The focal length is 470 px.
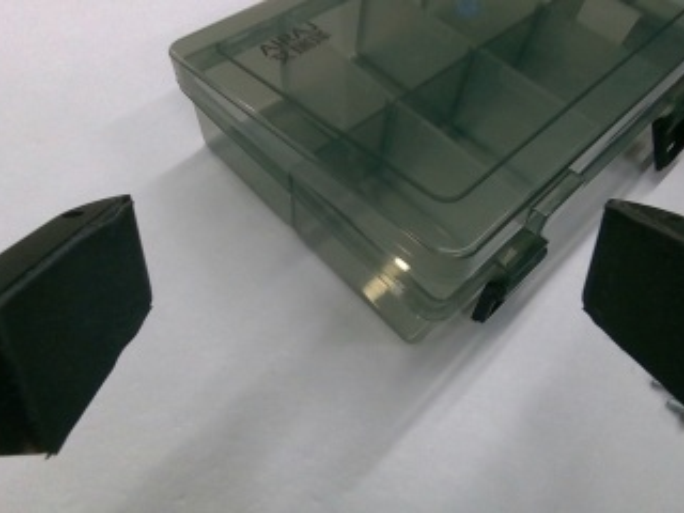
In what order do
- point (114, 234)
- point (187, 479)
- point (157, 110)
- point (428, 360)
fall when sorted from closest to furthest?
point (114, 234), point (187, 479), point (428, 360), point (157, 110)

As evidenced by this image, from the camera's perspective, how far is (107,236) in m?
0.078

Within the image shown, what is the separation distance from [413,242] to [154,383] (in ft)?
0.313

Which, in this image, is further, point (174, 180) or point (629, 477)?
point (174, 180)

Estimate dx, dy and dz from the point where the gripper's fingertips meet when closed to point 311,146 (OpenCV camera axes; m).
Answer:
(-0.014, -0.031, 0.043)

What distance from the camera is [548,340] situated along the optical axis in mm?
168

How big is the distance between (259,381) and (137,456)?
42 millimetres

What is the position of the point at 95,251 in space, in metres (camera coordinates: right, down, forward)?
(-0.040, -0.001, 0.075)

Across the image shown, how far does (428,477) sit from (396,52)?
0.593 ft

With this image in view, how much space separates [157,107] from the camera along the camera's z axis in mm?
213

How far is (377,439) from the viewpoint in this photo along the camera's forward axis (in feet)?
0.482

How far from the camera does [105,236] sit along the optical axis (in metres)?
0.078

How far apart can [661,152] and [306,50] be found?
0.515 ft

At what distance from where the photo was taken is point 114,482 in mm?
136

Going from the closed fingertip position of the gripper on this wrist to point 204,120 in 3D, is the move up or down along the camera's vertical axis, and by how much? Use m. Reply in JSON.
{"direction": "up", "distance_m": 0.050}

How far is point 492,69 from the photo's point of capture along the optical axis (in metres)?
0.184

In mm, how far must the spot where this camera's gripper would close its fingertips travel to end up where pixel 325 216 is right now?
38

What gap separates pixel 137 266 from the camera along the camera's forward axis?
88 mm

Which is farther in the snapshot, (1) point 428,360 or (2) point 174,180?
(2) point 174,180

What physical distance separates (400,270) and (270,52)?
0.345ft

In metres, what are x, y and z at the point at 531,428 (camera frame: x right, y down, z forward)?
(0.062, 0.056, 0.152)

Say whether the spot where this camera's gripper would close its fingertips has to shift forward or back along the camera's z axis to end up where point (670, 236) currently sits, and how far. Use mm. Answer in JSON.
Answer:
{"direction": "back", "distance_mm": 34}

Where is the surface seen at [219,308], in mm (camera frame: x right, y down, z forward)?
(-44, 19, 166)

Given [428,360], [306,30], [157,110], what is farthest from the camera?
[157,110]

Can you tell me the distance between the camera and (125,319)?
83 millimetres

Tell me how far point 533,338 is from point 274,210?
109 millimetres

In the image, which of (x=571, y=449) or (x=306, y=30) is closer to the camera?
(x=571, y=449)
